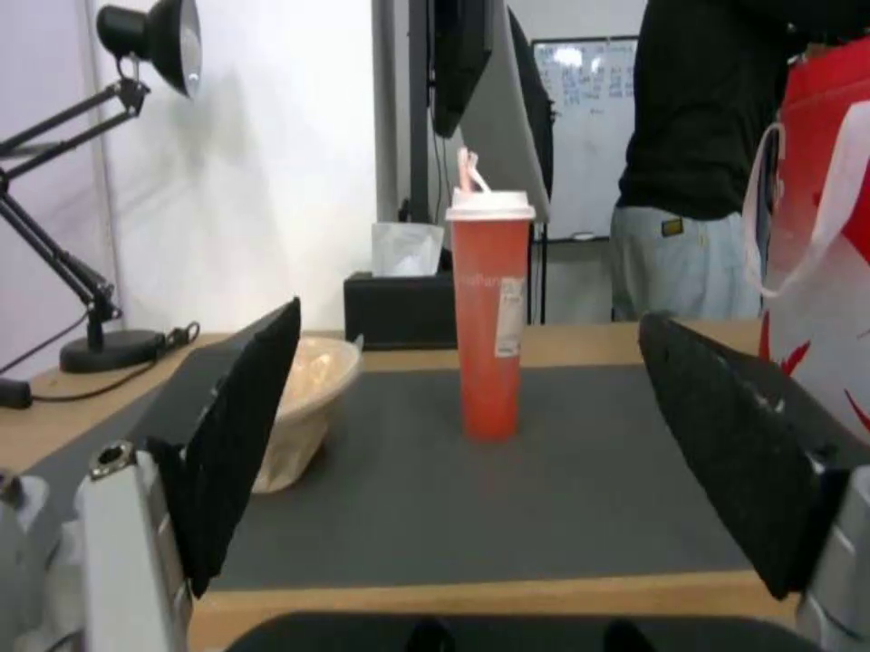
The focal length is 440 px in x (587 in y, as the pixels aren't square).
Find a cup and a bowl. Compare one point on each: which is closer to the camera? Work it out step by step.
Cup: pixel (489, 308), depth ≈ 42.7 cm
Bowl: pixel (313, 397), depth ≈ 35.4 cm
Depths: 35.4 < 42.7
Closer to the camera: bowl
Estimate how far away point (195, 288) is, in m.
0.913
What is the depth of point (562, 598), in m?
0.282
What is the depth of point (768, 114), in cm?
111.0
